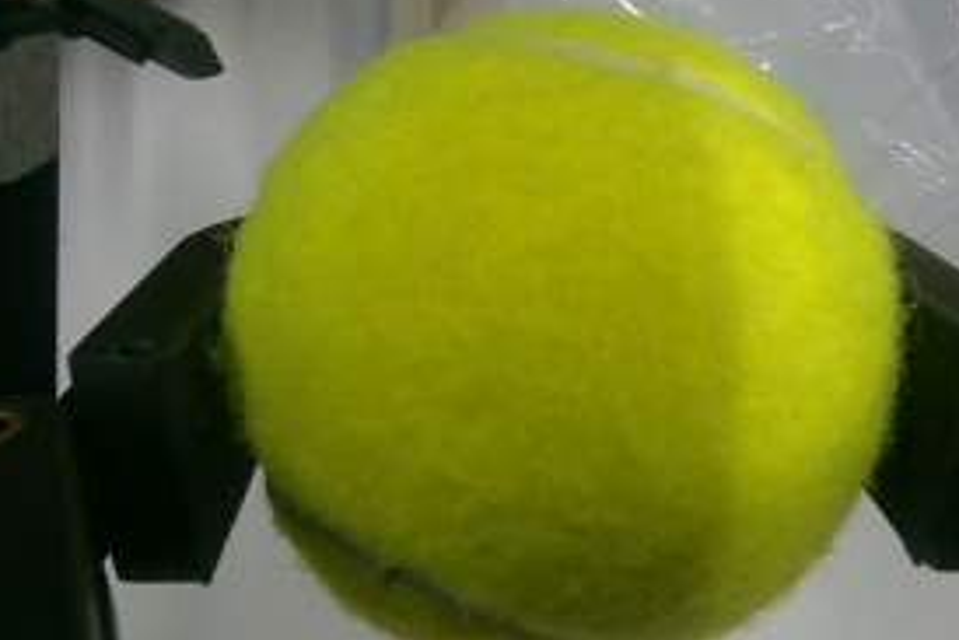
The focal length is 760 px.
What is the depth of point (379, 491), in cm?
6.4
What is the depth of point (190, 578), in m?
0.080
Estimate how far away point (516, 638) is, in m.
0.067
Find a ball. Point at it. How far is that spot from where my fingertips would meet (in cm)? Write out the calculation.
Where the fingertips would meet: at (541, 323), depth ≈ 11.2 cm
Ball: at (565, 333), depth ≈ 6.1 cm
Ahead = object depth - fingertip depth = 6.1 - 11.2 = -5.1 cm
Right of the fingertips ≈ -0.2 cm
Down from the fingertips ≈ -0.2 cm
Total distance = √(ahead² + right² + down²) = √((-5.1)² + (-0.2)² + (-0.2)²) = 5.1 cm
